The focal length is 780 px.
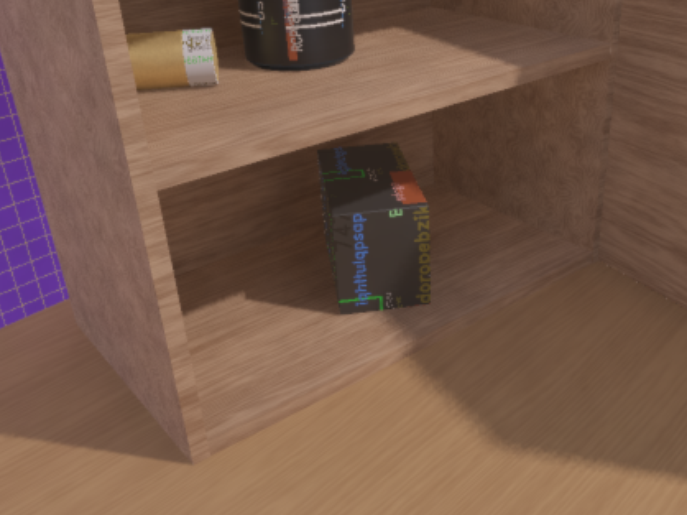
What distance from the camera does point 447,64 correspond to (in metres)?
0.51

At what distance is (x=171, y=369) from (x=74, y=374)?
14.8 cm

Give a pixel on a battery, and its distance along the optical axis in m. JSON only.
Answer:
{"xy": [173, 58], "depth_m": 0.471}

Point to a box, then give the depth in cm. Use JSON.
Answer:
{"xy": [375, 227], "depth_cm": 52.5}

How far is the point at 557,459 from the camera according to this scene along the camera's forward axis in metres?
0.43

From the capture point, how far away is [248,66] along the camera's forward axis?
1.733 ft

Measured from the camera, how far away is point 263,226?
0.66 m

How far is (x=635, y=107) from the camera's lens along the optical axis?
0.54 meters

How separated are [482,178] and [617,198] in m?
0.14

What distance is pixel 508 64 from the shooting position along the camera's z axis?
0.50 meters

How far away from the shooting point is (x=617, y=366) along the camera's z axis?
1.626 ft

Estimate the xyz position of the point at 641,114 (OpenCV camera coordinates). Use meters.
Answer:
(0.207, -0.100, 0.531)

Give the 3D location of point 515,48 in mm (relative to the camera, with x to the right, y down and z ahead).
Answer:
(118, -144, 533)

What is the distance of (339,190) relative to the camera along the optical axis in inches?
21.83
